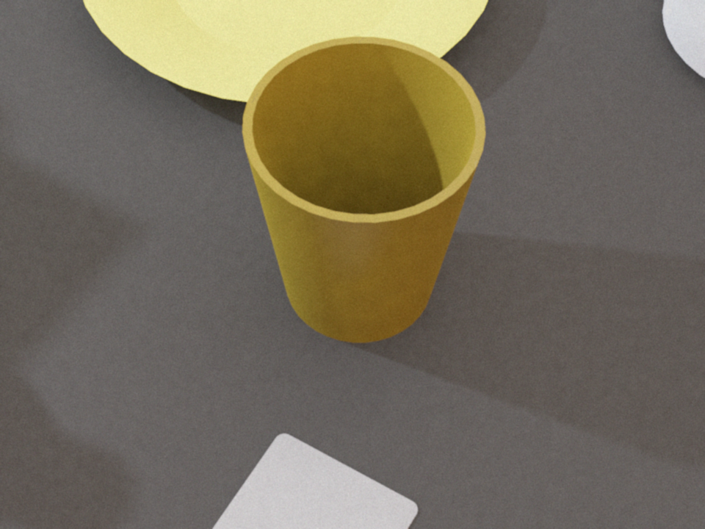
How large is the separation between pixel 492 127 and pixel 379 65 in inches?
3.92

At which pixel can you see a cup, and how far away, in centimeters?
(362, 160), 50.0 centimeters

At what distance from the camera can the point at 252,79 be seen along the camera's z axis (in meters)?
0.55

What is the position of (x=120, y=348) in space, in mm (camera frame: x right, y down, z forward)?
(-81, 29, 495)

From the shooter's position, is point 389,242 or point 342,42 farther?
point 342,42

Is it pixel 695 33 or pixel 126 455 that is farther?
pixel 695 33

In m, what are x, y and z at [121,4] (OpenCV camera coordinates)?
(-0.093, -0.105, 0.571)

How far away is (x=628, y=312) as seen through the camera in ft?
1.66

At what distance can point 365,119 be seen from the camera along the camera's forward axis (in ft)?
1.59

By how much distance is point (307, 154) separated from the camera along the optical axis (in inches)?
19.24

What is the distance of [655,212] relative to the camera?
1.747 ft

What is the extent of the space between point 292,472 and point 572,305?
0.12m

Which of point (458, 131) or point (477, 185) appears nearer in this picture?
point (458, 131)

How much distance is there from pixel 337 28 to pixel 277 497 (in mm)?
209

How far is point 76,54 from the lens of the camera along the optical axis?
574 mm

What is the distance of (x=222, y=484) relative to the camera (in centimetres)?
46.6

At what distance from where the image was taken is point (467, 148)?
0.45 metres

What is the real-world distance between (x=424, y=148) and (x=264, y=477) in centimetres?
12.4
